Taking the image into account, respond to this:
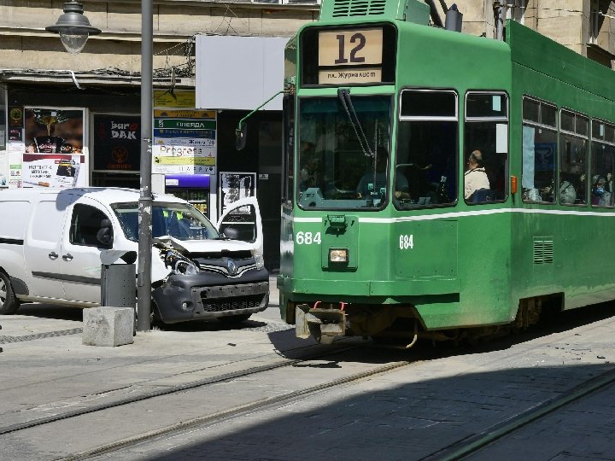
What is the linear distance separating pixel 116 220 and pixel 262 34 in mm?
9174

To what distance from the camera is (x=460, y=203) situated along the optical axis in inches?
450

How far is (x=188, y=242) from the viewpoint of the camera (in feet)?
49.9

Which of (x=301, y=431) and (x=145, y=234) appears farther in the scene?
(x=145, y=234)

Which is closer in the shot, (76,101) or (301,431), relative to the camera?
(301,431)

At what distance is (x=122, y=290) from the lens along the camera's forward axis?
549 inches

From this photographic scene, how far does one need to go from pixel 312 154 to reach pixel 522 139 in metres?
2.46

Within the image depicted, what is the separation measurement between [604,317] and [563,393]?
25.0ft

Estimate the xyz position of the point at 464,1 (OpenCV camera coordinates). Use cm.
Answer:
(380, -555, 2833)

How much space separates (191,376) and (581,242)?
574 centimetres

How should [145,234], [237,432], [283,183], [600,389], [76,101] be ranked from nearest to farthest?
[237,432] → [600,389] → [283,183] → [145,234] → [76,101]

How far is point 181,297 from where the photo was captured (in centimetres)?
1448

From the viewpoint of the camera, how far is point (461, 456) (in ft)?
23.3

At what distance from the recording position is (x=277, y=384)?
10133 millimetres

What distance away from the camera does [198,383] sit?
33.8 ft

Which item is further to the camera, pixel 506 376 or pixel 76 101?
pixel 76 101

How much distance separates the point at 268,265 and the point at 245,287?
10.1 meters

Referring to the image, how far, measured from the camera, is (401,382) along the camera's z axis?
10172 mm

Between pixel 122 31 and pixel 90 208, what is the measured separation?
28.0ft

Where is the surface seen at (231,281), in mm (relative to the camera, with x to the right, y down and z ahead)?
(-964, 648, 14913)

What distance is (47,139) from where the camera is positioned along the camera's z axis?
926 inches

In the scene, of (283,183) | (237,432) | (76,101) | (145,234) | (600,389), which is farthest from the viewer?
(76,101)

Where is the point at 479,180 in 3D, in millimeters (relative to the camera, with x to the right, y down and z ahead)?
(1716, -498, 11665)
